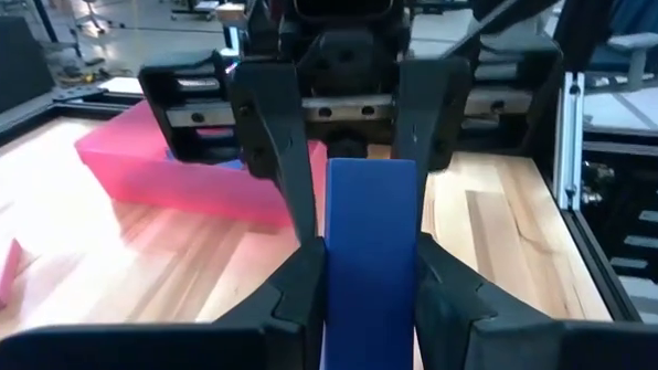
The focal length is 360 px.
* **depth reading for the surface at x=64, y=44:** 375.8 cm
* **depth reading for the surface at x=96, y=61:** 351.9 cm
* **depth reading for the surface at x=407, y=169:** 9.8 cm
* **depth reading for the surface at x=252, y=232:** 36.0 cm
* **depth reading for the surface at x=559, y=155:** 40.8 cm
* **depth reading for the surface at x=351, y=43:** 15.7 cm
